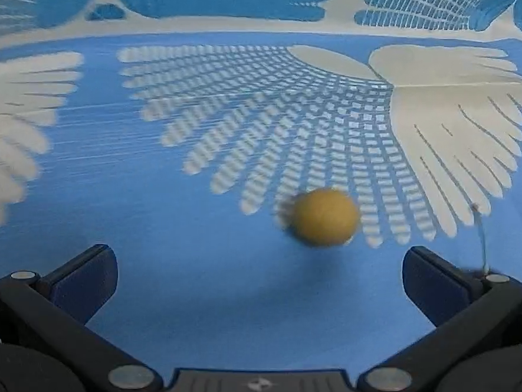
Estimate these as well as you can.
The width across the small round yellow fruit works out to 1.2 inches.
The camera sees the small round yellow fruit at a depth of 7.3 inches.
Taking depth into account, the small round yellow fruit at pixel (325, 217) and the blue patterned cloth at pixel (216, 310) are 2.4 inches apart.
